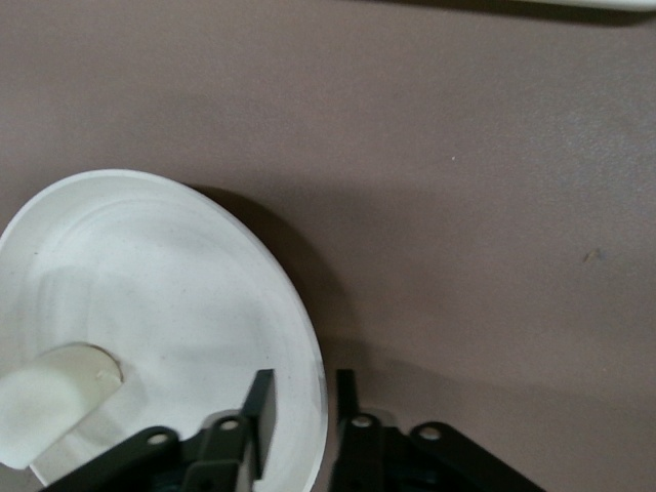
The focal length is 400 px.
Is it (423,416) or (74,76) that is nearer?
(423,416)

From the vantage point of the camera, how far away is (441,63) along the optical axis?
0.156 m

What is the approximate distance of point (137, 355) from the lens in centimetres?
21.0

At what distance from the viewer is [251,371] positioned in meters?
0.190

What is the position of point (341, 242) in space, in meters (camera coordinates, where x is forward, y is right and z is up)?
(0.178, 0.005, 0.002)

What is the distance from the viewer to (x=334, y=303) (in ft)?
0.598

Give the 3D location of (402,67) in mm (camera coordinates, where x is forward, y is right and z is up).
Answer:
(160, 29, 73)

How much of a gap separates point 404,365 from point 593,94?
130mm

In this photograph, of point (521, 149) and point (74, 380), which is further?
point (74, 380)

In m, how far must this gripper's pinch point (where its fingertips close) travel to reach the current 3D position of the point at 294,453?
0.036

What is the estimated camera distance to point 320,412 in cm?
16.1

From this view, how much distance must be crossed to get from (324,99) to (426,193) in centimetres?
6.0

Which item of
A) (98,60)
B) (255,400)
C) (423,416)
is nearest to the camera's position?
(255,400)

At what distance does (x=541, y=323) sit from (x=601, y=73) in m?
0.096

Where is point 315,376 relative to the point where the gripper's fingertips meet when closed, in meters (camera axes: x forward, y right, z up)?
(0.001, 0.004, 0.006)

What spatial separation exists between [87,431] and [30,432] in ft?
0.154

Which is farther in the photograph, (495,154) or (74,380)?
(74,380)

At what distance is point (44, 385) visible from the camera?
0.186 metres

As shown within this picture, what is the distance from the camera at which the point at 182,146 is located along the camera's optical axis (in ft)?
0.636

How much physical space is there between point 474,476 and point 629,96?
0.138 m

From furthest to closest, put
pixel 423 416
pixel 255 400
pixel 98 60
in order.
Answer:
pixel 98 60, pixel 423 416, pixel 255 400

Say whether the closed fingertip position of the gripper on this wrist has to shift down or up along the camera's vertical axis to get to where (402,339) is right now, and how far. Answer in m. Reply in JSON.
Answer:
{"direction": "up", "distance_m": 0.019}

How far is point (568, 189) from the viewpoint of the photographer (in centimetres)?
14.9

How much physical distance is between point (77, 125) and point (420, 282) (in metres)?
0.196

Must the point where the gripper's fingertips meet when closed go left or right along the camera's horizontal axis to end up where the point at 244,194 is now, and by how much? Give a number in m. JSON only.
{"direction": "left", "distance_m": 0.030}

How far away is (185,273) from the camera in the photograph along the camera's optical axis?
191mm

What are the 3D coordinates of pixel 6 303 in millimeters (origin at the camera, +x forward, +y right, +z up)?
(202, -166, -29)
